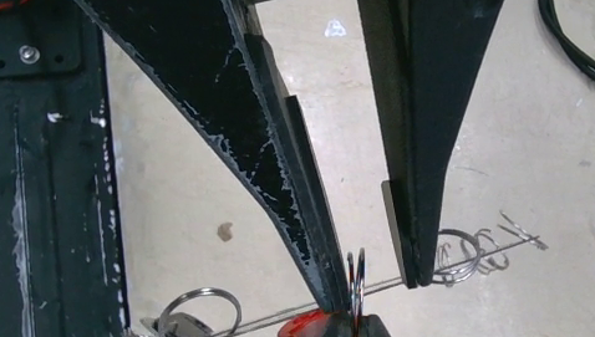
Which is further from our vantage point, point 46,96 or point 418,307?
point 46,96

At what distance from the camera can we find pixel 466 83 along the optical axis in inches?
3.60

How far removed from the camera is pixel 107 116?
430 mm

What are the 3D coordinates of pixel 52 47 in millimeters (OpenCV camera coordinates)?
(-179, -88, 432)

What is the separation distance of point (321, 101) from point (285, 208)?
0.333 m

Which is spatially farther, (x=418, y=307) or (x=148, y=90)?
(x=148, y=90)

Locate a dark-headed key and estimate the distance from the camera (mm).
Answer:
[187, 330], 393 mm

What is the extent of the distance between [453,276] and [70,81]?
1.067ft

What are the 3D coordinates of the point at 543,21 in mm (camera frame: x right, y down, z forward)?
(212, -127, 454)

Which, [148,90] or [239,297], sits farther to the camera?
[148,90]

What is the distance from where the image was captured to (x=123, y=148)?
16.73 inches

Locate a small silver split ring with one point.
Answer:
[357, 272]

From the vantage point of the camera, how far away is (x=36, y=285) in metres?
0.395

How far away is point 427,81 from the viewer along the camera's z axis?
0.294ft

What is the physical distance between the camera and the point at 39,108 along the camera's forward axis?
1.399 ft

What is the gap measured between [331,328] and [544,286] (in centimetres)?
34.4

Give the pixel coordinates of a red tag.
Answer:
[303,333]

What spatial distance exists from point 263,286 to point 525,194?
0.220 m

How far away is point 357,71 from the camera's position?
1.449 feet

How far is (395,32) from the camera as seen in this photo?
9.1 centimetres
